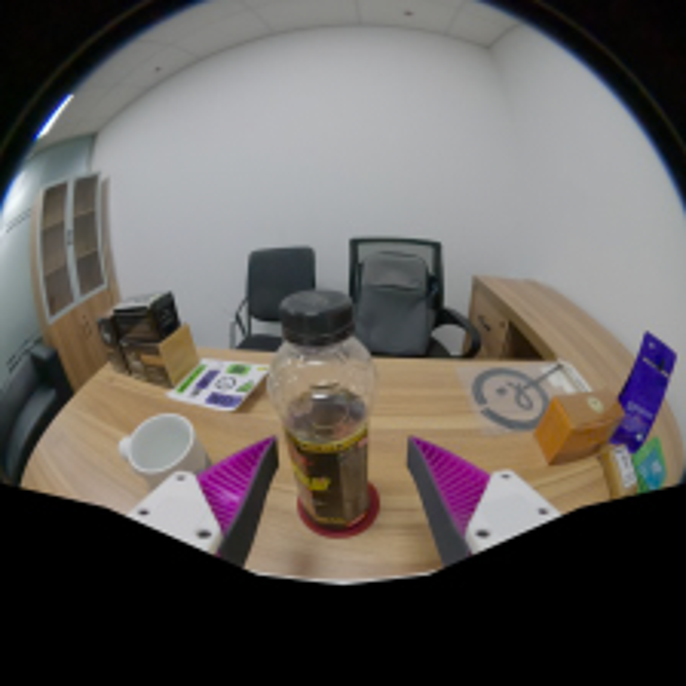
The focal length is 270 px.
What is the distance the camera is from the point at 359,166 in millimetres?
1265

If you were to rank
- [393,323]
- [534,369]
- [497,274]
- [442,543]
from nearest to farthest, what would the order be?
[442,543] → [534,369] → [393,323] → [497,274]

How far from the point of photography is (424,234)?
140.2cm

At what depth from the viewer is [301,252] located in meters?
1.31

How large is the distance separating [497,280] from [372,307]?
64.3cm

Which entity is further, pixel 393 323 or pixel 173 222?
pixel 173 222

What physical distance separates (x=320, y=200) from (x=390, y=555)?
1565 millimetres

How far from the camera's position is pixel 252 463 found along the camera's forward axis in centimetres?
11.5

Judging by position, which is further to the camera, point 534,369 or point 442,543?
point 534,369

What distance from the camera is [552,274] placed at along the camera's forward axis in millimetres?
1041

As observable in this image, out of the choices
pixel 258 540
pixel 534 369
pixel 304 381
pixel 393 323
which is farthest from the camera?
pixel 393 323

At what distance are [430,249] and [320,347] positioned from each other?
46.02 inches

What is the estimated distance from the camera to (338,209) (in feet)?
4.56

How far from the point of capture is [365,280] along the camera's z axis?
1061mm

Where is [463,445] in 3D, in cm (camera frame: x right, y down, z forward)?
(16.2, 14.1, 31.8)

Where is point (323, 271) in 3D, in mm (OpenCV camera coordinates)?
(-129, -421, 1560)

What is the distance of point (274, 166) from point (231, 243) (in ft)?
1.83

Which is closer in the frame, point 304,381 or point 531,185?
point 304,381

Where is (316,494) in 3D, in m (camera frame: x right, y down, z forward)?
(-0.020, 0.111, 0.172)

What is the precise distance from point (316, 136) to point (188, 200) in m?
0.95

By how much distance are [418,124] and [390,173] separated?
0.39m

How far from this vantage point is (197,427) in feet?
1.15

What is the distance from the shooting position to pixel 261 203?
4.587 ft
